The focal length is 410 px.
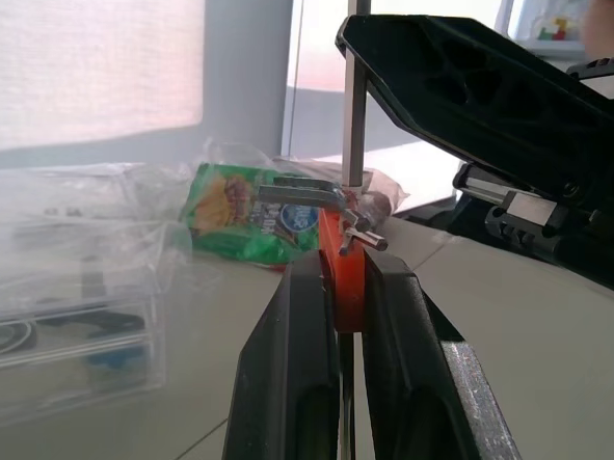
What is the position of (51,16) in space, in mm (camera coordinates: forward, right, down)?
(592, -378, -317)

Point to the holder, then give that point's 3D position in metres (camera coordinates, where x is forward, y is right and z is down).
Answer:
[340, 273], at (0.083, 0.007, 0.009)

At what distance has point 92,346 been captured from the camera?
0.283 metres

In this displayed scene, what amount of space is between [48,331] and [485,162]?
0.290m

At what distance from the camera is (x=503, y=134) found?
93 mm

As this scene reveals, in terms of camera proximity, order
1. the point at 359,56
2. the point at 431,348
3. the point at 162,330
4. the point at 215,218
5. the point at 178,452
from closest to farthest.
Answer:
the point at 431,348 → the point at 359,56 → the point at 178,452 → the point at 162,330 → the point at 215,218

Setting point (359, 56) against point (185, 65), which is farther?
point (185, 65)

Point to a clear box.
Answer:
[63,320]

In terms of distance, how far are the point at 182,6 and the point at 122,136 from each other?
10.50 inches

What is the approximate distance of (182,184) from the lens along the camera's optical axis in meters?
0.538

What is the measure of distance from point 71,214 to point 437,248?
0.496m

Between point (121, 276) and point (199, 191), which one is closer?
point (121, 276)

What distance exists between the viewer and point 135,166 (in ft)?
1.608

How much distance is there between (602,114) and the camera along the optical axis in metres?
0.093

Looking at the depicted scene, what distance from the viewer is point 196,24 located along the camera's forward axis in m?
0.784

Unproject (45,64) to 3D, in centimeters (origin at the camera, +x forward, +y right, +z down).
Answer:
(60.8, -39.7, -25.1)

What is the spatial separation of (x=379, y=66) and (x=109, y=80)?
2.394ft

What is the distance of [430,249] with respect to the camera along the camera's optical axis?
623 millimetres

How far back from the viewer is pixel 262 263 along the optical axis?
499mm
